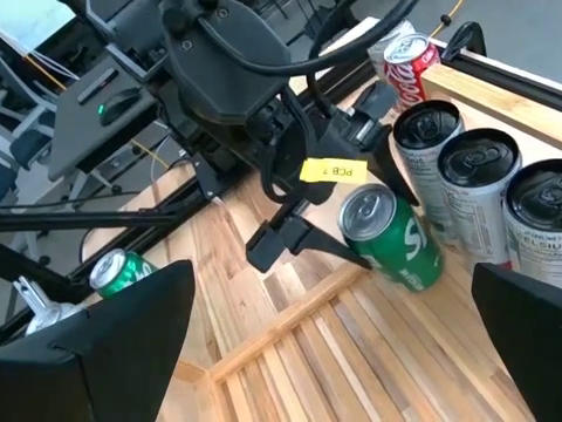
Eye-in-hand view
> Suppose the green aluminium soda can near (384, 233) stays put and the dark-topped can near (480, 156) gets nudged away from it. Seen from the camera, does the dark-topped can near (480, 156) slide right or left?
right
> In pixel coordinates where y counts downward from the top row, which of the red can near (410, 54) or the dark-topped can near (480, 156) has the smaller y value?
the red can
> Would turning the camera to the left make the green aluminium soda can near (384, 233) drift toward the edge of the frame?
yes
